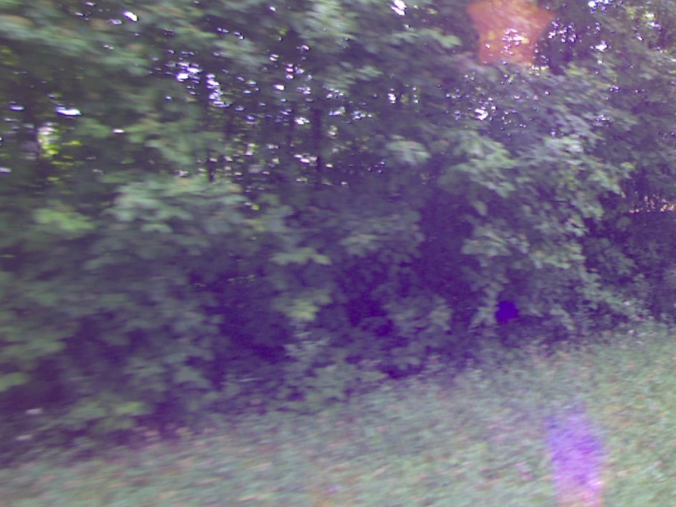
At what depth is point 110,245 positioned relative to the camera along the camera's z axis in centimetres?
366

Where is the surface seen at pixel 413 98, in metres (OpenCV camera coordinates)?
(0.57, -1.12, 5.88)

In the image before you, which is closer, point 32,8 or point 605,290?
point 32,8

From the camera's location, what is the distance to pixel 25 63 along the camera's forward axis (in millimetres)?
3481

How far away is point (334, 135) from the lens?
4336mm

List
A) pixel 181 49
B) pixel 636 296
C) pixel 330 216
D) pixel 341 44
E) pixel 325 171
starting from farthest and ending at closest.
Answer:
1. pixel 636 296
2. pixel 325 171
3. pixel 330 216
4. pixel 341 44
5. pixel 181 49

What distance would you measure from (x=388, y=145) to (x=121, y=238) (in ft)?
4.46

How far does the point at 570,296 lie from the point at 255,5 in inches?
157

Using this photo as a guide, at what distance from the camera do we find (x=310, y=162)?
5.09 metres

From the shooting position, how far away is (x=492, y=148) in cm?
459

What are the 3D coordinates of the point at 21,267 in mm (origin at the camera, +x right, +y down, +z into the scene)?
(-1370, 45, 3824)

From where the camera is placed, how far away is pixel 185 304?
6049 millimetres

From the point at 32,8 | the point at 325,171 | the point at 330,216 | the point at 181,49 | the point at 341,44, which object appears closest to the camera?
the point at 32,8

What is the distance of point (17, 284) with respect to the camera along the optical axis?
371cm

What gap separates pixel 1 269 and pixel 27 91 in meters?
0.85

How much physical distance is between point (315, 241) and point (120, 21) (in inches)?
62.4

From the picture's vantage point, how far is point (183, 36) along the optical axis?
11.9 ft

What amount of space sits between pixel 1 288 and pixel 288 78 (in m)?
1.54

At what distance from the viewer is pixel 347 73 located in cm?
389

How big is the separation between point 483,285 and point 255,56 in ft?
9.34

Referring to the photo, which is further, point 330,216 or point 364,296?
point 364,296

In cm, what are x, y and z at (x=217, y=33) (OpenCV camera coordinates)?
(-61, -109, 414)

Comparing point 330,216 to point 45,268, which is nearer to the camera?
point 45,268
